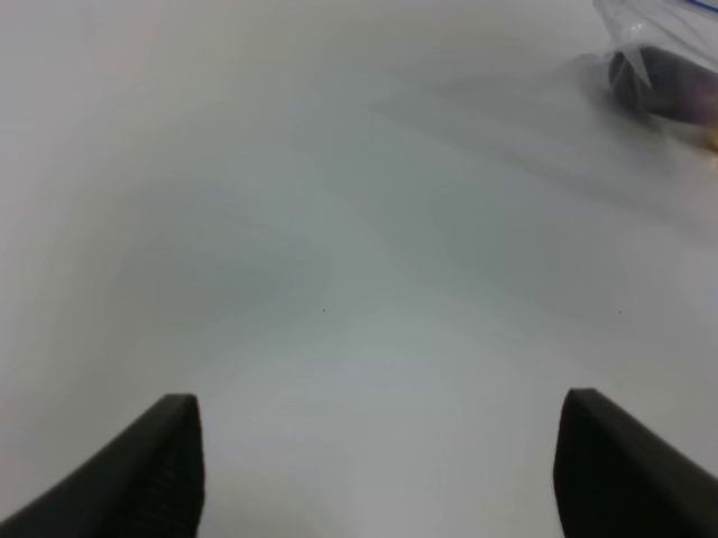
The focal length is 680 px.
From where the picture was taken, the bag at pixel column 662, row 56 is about 44.6 cm away.
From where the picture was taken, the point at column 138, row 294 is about 33.0 cm away.
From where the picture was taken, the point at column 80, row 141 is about 39.6 cm away.
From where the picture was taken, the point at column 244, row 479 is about 27.5 cm away.
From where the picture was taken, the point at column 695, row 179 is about 40.0 cm away.
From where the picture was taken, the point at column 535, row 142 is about 41.4 cm away.
